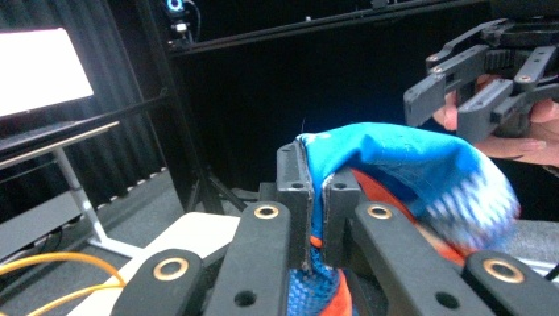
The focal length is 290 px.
What depth does the camera see the spot at [289, 46] at? roughly 1.26 m
is the spot at [433, 38] more distant from the lens than the spot at [120, 36]
(Y/N) N
depth from camera for the lit screen at [40, 70] roughly 1.32 m
Work out how far the spot at [220, 23] is from the camera's viewpoint. roughly 1.38 m
Of the spot at [252, 34] and the spot at [435, 87], which one is farther from the camera? the spot at [252, 34]
Given 2 m, is the spot at [274, 98] nearer the camera than that? (Y/N) Y
